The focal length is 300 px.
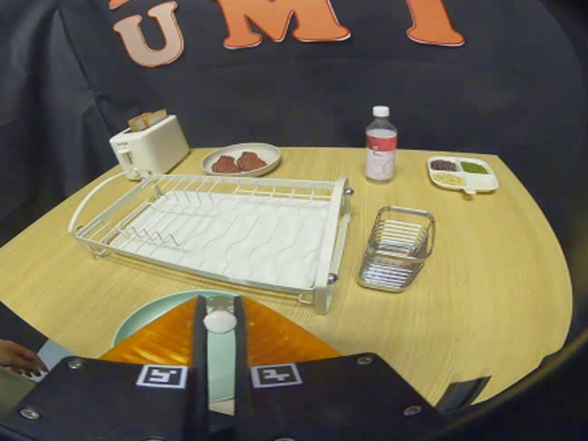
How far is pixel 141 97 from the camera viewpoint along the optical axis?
881 millimetres

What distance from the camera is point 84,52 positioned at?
2.504 feet

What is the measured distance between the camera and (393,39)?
597 millimetres

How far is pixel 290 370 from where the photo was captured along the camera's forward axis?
0.079 meters

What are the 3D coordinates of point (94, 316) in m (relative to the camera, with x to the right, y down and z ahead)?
(-0.280, 0.174, 0.344)

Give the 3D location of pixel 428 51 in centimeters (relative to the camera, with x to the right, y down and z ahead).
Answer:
(39.4, -47.1, 59.7)

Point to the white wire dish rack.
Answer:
(221,232)

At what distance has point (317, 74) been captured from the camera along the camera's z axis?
28.12 inches

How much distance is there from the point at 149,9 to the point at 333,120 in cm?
70.9

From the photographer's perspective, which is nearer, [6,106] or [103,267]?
[103,267]

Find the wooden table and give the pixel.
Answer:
(482, 286)

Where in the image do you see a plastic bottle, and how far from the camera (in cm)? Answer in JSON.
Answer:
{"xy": [380, 145], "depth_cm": 54.2}

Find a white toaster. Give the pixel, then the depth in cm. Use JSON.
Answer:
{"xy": [148, 143], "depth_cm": 66.6}

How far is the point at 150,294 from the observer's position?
0.387 metres

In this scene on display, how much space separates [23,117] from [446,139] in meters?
1.485

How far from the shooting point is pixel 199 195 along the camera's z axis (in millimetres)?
620

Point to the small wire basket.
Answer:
[395,248]

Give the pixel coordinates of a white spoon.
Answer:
[219, 322]

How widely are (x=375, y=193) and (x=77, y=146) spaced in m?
1.173

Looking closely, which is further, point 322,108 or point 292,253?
point 322,108

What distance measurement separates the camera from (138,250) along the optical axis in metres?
0.477

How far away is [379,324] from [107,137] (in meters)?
1.270
